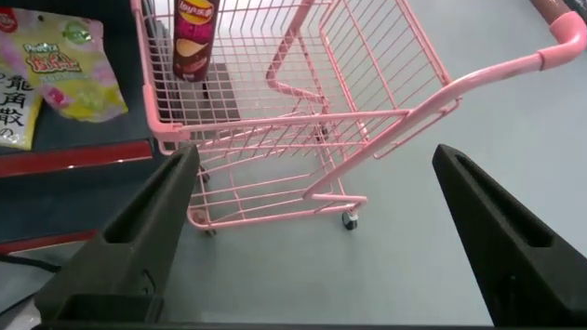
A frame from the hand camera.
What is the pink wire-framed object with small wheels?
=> It is a miniature shopping cart.
How much farther into the scene does point (403, 155) lie than the maroon chip can located at (195, 35)? [centimetres] Roughly is fine.
=> Point (403, 155) is farther by 90 cm.
Does the gap between the lens and point (97, 202) exceed 200 cm?
=> no
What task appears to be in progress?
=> Loading snacks into a shopping cart.
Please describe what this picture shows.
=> A gripper with two dark jaws is positioned above a pink miniature shopping cart holding a dark cylindrical can, beside a dark shelf with colorful snack bags on a grey surface.
